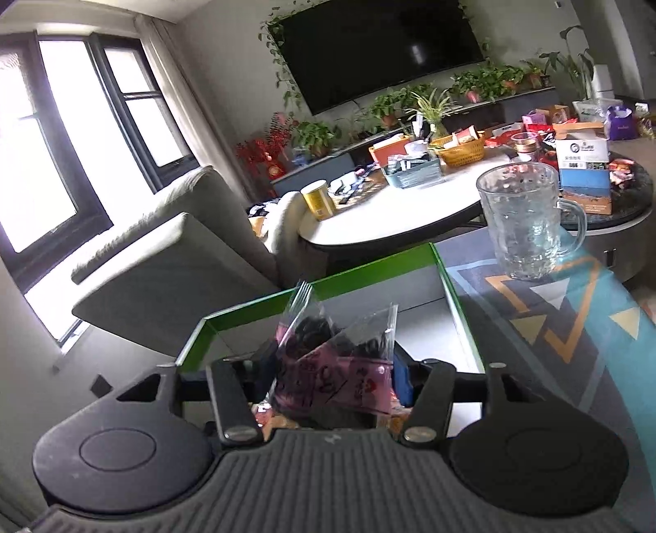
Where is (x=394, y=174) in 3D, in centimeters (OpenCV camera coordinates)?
(19.5, -30.0, 88.9)

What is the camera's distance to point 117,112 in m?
1.415

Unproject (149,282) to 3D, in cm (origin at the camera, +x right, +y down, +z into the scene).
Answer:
(-40.9, 2.2, 60.3)

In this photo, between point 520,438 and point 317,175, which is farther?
point 317,175

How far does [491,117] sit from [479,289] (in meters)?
2.399

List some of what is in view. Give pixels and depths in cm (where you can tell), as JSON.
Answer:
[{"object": "box", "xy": [369, 274], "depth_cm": 29.2}, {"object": "pink label", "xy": [328, 361], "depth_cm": 12.0}, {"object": "clear glass mug", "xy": [525, 221]}]

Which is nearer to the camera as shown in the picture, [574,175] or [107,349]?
[574,175]

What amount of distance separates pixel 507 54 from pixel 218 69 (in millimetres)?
2515

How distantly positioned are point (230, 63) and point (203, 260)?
2337 mm

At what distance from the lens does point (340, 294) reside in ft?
1.007

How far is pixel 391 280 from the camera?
0.293 metres

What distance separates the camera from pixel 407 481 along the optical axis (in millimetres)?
43

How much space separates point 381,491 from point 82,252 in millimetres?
975

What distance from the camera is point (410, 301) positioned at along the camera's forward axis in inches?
12.00

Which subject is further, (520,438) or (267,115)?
(267,115)

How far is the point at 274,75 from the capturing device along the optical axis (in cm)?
209.4

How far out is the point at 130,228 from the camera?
0.612 m

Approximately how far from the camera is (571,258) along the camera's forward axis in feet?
0.812
